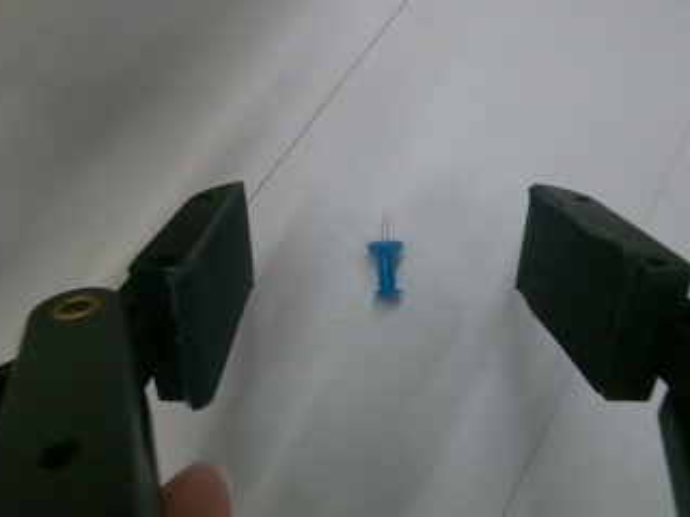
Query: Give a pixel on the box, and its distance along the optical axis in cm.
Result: I'd need a view that shows the box, and this one doesn't.
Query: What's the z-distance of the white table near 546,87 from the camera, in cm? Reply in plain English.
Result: It's 13.5 cm away.
